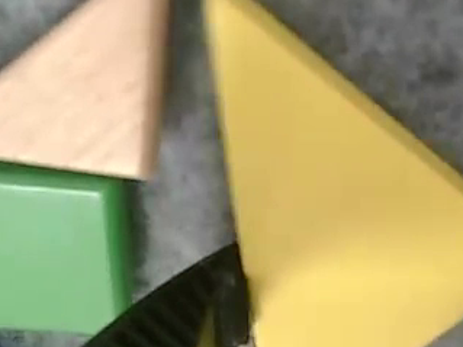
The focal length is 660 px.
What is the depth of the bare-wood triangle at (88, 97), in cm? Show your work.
True size ≈ 2.4 cm
Opposite edges: (39, 39), (150, 172)
Size in the image = √((150 − 39)² + (172 − 39)²) = 173 px
Depth = focal length × true size / size in the image = 660 × 2.4 / 173 = 9.2 cm
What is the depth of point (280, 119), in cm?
9.2
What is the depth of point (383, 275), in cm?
10.6
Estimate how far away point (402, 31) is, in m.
0.091
